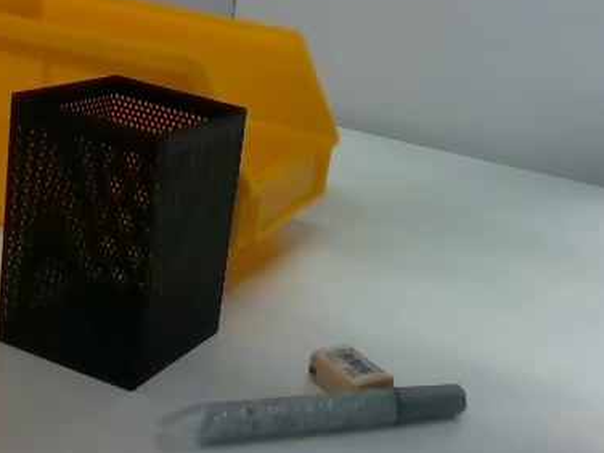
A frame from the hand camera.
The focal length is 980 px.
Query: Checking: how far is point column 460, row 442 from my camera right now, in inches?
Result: 15.8 inches.
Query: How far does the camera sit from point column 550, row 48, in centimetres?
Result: 84.0 centimetres.
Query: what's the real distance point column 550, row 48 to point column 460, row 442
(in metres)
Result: 0.522 metres.
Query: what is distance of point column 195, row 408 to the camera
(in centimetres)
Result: 39.7 centimetres.
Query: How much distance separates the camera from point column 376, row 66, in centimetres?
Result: 89.1 centimetres.
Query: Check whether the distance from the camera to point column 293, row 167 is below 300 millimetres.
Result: No.
